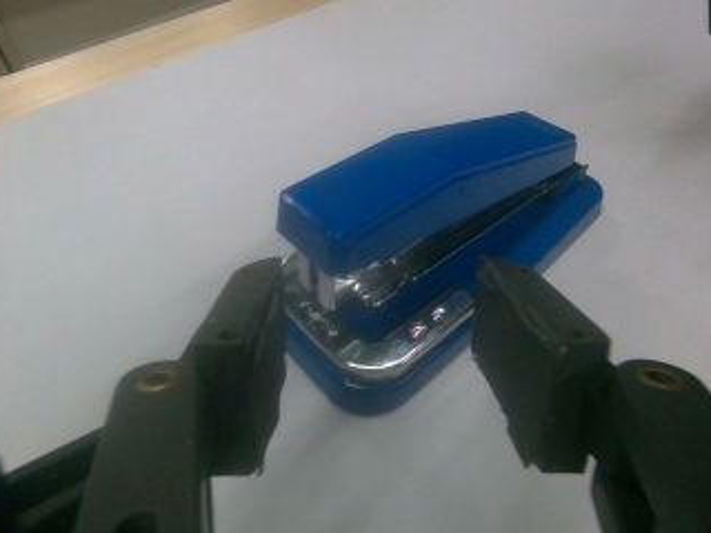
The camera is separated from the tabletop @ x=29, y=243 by 18.1 cm.
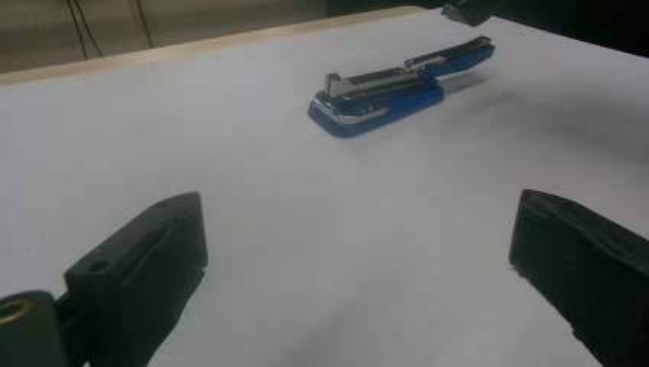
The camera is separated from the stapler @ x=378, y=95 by 28.7 cm.
